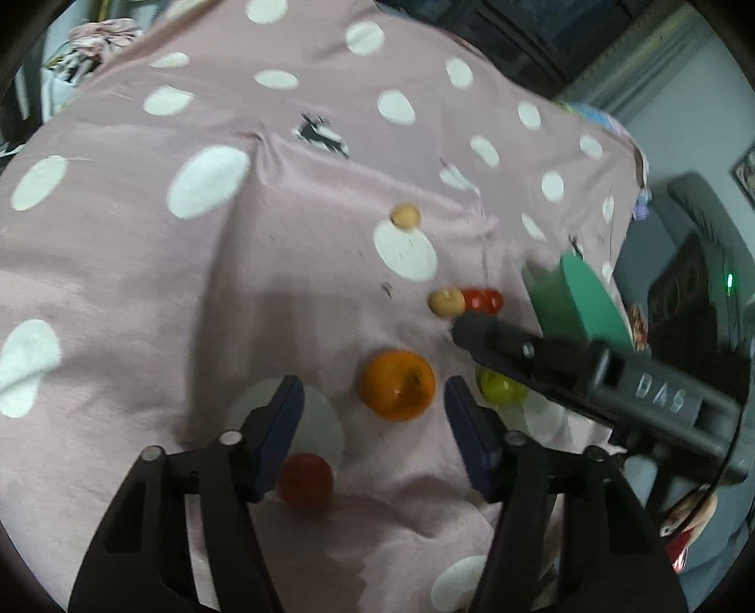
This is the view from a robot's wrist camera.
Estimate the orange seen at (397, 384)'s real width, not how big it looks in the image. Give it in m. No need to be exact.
Approx. 0.04 m.
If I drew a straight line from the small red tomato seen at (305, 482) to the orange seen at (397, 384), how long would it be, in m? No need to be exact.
Approx. 0.07 m.
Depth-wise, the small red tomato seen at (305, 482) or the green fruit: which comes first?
The small red tomato.
